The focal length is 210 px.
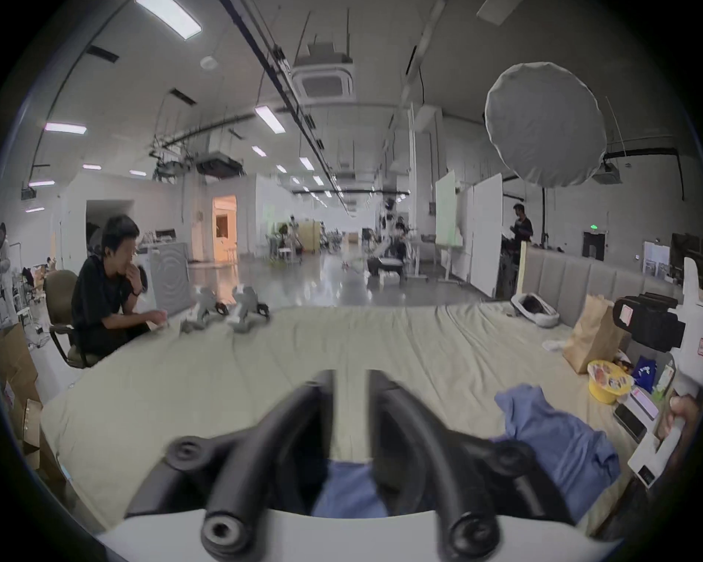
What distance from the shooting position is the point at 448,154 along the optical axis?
556.8 centimetres

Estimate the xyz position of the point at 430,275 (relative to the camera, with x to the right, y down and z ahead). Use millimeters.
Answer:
(1679, -120, 4262)

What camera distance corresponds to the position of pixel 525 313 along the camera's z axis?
795 mm

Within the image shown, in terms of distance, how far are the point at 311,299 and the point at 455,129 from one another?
6.93 meters

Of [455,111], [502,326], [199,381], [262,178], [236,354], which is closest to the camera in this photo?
[199,381]

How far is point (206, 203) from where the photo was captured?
19.310ft

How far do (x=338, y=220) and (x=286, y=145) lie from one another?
321.9 centimetres

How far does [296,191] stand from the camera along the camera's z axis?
22.660 feet

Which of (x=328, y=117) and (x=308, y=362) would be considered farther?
(x=328, y=117)

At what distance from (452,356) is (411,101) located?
6333mm

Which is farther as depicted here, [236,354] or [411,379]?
[236,354]

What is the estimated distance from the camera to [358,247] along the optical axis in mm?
6723

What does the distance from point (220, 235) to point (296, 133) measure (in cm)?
419.5

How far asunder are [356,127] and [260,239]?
4897mm

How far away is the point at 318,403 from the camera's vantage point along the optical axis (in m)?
0.08

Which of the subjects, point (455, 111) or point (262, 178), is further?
point (262, 178)

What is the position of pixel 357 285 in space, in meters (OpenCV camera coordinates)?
(0.094, 0.082, 3.581)

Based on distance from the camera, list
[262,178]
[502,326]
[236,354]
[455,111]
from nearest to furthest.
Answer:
[236,354], [502,326], [455,111], [262,178]

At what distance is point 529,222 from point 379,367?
458.7 cm

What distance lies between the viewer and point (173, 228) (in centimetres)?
498.8

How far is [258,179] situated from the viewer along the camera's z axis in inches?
237.92

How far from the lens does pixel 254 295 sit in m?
0.85

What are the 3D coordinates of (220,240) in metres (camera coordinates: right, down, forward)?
(-4.468, -1.381, 6.196)
